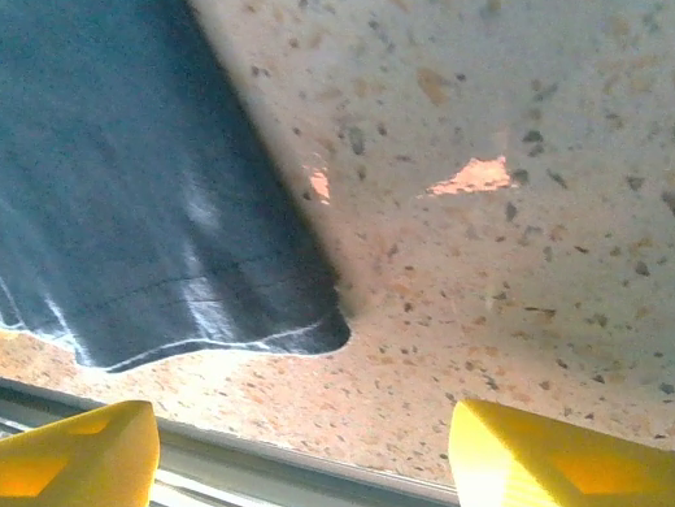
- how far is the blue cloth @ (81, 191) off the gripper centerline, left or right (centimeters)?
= left 5.6
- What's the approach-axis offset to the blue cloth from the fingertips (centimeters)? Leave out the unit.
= 5.2
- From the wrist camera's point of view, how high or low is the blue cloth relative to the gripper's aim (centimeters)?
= up 2.5
